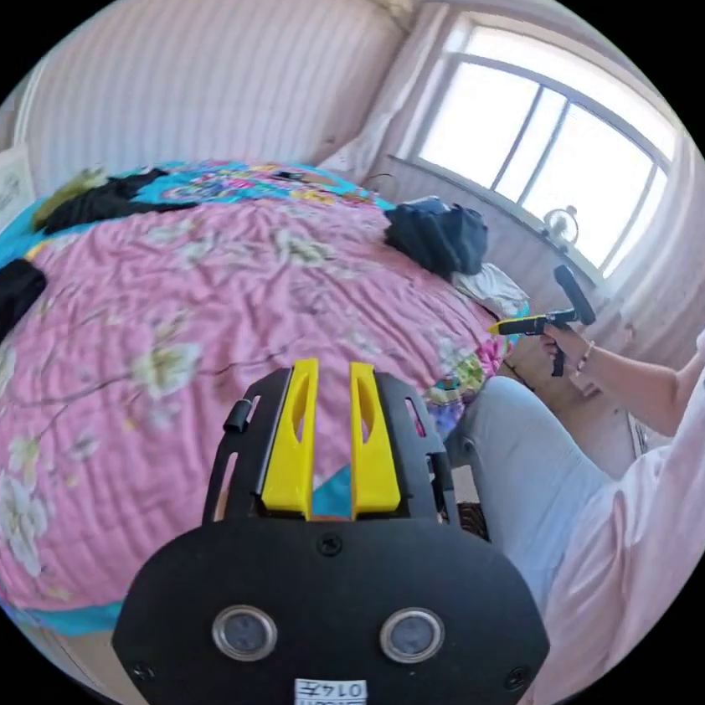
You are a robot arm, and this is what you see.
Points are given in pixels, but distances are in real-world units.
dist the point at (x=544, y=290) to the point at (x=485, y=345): 57.0 inches
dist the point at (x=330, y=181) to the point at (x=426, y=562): 78.5 inches
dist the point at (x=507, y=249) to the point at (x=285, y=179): 67.0 inches
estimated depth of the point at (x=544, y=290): 56.4 inches
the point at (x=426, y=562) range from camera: 1.6 inches
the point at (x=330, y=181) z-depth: 59.2 inches
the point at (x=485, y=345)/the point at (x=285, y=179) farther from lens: the point at (x=285, y=179)
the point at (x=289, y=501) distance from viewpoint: 2.3 inches
